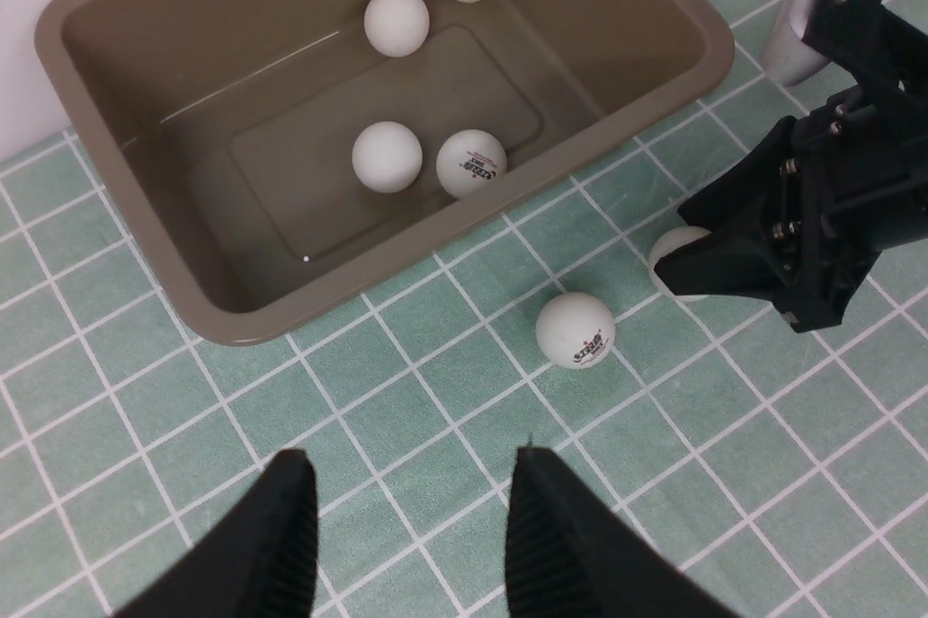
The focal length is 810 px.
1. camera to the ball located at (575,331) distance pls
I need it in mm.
407
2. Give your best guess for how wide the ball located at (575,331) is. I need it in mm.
39
